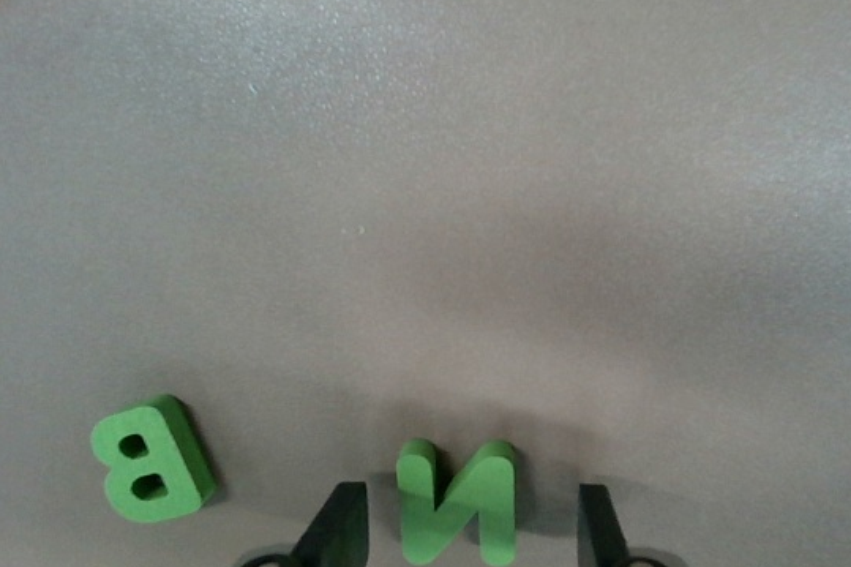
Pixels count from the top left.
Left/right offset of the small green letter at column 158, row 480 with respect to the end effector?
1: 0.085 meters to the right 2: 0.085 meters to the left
2: 0.085 meters to the left
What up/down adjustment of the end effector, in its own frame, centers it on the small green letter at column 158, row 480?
0.015 meters up
